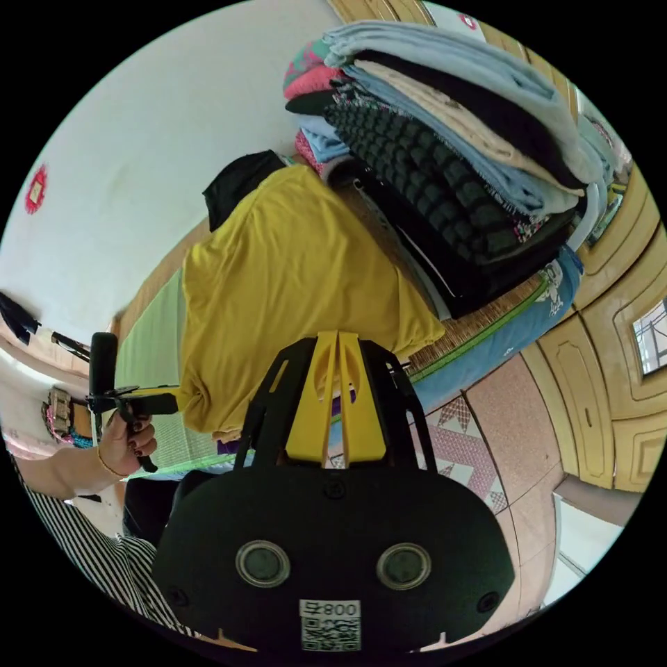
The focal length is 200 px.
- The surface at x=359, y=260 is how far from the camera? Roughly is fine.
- 211 mm
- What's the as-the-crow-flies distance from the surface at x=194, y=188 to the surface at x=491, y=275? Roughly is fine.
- 1028 mm
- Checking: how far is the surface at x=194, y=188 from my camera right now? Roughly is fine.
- 537 mm
